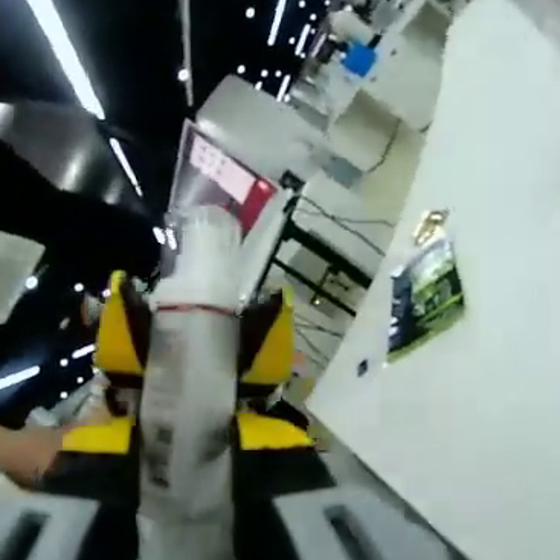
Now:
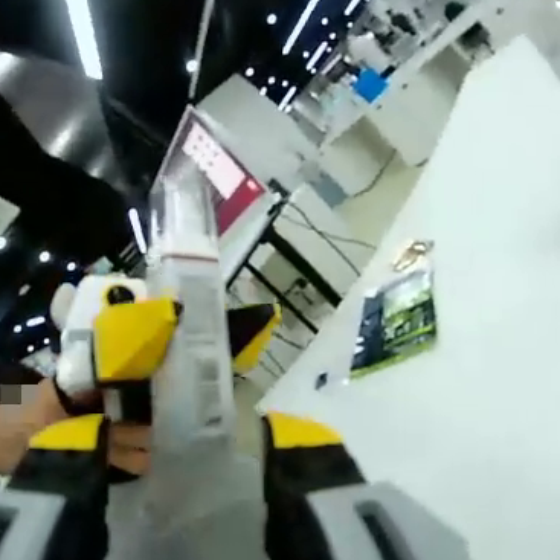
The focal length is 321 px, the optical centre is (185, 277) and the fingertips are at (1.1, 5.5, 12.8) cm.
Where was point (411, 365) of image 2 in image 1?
[444, 339]
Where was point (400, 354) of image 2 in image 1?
[433, 330]
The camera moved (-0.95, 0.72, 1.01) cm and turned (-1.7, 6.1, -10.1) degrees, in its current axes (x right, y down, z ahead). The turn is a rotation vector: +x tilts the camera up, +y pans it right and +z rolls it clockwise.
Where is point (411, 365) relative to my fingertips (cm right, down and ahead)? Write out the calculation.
Match in image 1: (444, 339)
Lens distortion: too large to triangulate
Estimated depth: about 24.2 cm
Right of the camera: about 21.6 cm
Down from the camera: about 8.5 cm
From the fingertips = (right, down, depth) - fingertips = (21.6, 8.5, 24.2) - (1.1, 5.5, 12.8) = (20.5, 3.0, 11.4) cm
If I closed now, would that point be between the fingertips? no
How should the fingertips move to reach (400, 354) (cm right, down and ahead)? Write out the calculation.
Match in image 1: (433, 330)
Lens distortion: too large to triangulate
Estimated depth: about 26.5 cm
Right of the camera: about 21.9 cm
Down from the camera: about 7.9 cm
From the fingertips = (right, down, depth) - fingertips = (21.9, 7.9, 26.5) - (1.1, 5.5, 12.8) = (20.8, 2.4, 13.7) cm
If I closed now, would that point be between the fingertips? no
